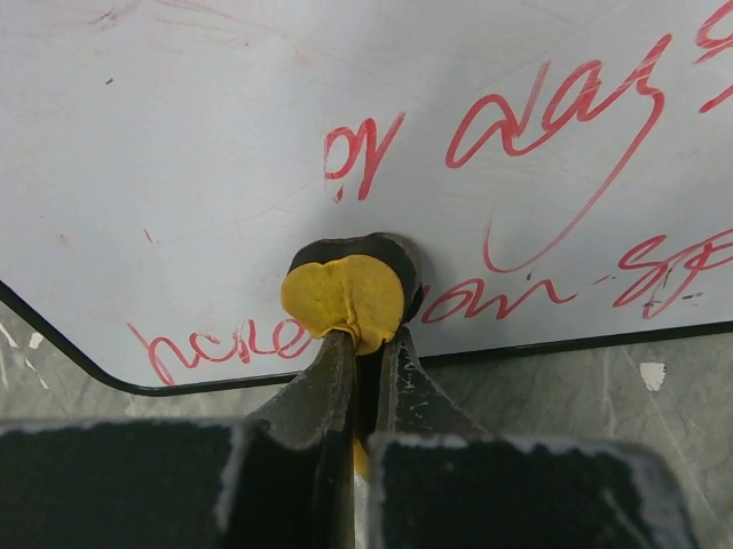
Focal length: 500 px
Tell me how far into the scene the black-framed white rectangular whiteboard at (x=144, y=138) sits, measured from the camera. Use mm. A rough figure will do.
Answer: From the viewpoint of this photo, the black-framed white rectangular whiteboard at (x=144, y=138) is 116 millimetres away.
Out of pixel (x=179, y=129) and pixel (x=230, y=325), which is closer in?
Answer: Of pixel (x=179, y=129) and pixel (x=230, y=325), the shallower in depth is pixel (x=179, y=129).
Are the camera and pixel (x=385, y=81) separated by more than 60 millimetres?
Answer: Yes.
